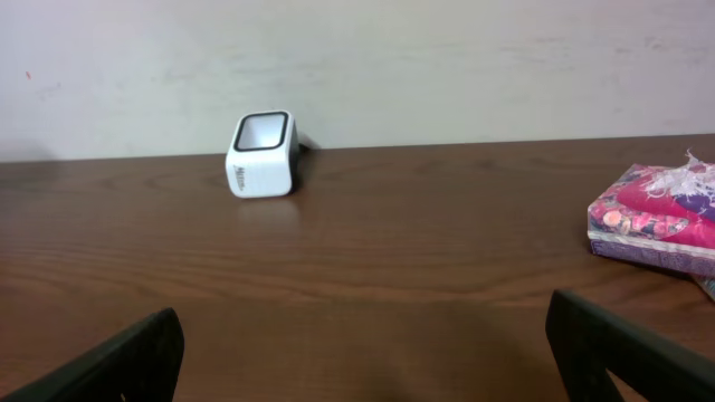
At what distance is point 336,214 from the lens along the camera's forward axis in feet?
1.49

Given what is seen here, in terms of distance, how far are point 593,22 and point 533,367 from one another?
47.1 centimetres

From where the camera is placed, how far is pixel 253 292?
350 mm

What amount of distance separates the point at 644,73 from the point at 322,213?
1.622 ft

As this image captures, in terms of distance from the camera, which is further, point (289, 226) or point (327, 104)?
point (327, 104)

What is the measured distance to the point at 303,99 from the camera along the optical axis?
0.60 meters

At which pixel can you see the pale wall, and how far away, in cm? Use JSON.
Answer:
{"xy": [358, 56], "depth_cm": 54.9}

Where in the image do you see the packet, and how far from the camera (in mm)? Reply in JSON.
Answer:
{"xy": [659, 218], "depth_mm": 291}

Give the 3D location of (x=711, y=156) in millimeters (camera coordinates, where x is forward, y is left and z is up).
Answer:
(486, -482, 57)

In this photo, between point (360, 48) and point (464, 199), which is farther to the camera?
point (360, 48)

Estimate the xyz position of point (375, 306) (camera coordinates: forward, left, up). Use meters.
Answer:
(0.320, -0.019, -0.095)

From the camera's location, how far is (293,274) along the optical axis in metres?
0.37

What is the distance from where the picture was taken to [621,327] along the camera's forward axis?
7.3 cm

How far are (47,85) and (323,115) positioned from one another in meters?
0.51

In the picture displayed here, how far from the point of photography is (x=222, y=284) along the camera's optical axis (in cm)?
36.4

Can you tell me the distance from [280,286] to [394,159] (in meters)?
0.30

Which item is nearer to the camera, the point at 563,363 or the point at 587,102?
the point at 563,363

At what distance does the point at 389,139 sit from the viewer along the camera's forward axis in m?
0.61

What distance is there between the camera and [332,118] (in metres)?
0.61
